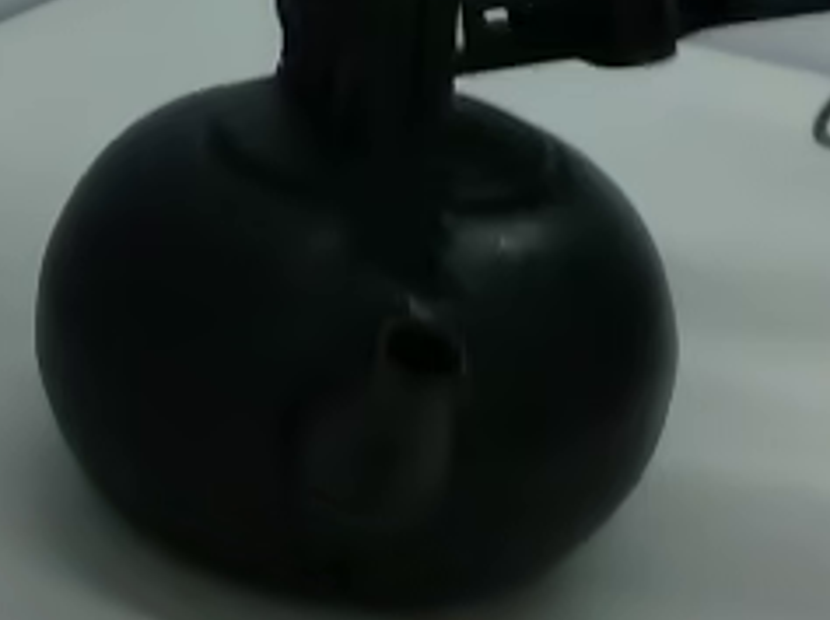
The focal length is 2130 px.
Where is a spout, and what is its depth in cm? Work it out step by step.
Location: (376, 443)
Edges: (315, 410), (453, 435)
Span in the image = √((453 − 315)² + (435 − 410)²) = 140 px
Real span ≈ 2.5 cm
Depth = focal length × real span ÷ span in the image = 2130 × 2.5 ÷ 140 = 38.0 cm
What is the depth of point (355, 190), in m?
0.397
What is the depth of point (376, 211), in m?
0.393
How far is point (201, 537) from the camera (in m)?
0.414
